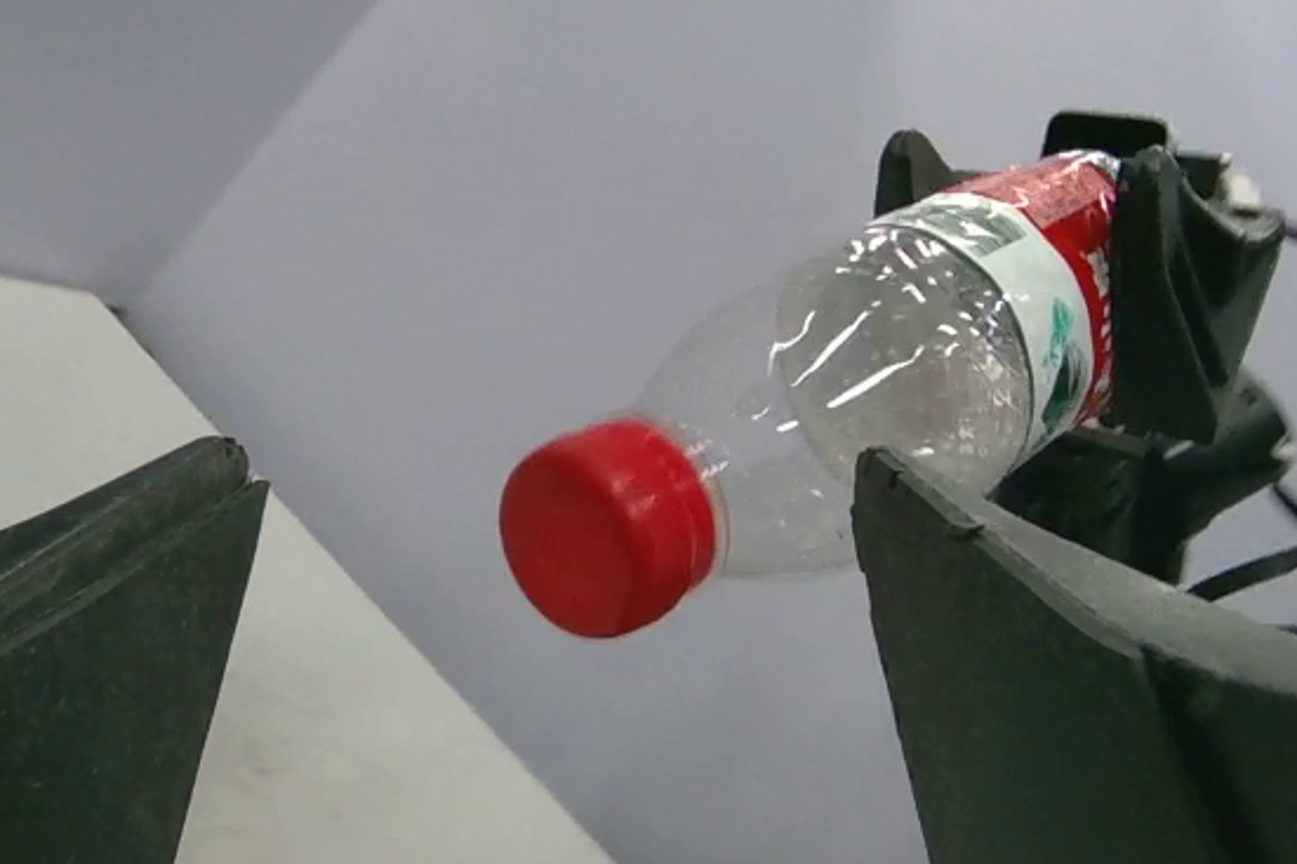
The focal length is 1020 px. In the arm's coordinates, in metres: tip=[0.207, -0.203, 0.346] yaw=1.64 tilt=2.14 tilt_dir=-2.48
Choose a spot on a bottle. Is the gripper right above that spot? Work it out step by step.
Bottle: pixel (916, 344)
Where the gripper would land: below the image
Error right in the image: about 0.042 m
Error up in the image: about 0.045 m
Image right, in the arm's axes = (cos(yaw), sin(yaw)) = (cos(1.64), sin(1.64)) = (-0.069, 0.998)
Image up, in the arm's axes = (-sin(yaw), cos(yaw)) = (-0.998, -0.069)
Move = error right * image right + error up * image up = 0.042 * (-0.069, 0.998) + 0.045 * (-0.998, -0.069) = (-0.048, 0.039) m
Target = tip + move = (0.207, -0.203) + (-0.048, 0.039) = (0.159, -0.164) m
Length of the move = sqrt((-0.048)^2 + 0.039^2) = 0.062 m
Lined up (within 0.02 m)? 0.062 >= 0.02, so no
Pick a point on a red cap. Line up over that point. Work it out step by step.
Red cap: pixel (606, 507)
Where the gripper would land: below the image
Error right in the image: about 0.011 m
Error up in the image: about 0.003 m
Image right, in the arm's axes = (cos(yaw), sin(yaw)) = (cos(1.64), sin(1.64)) = (-0.069, 0.998)
Image up, in the arm's axes = (-sin(yaw), cos(yaw)) = (-0.998, -0.069)
Move = error right * image right + error up * image up = 0.011 * (-0.069, 0.998) + 0.003 * (-0.998, -0.069) = (-0.004, 0.011) m
Target = tip + move = (0.207, -0.203) + (-0.004, 0.011) = (0.203, -0.192) m
Length of the move = sqrt((-0.004)^2 + 0.011^2) = 0.012 m
Lined up before moving (within 0.02 m)? 0.012 < 0.02, so yes
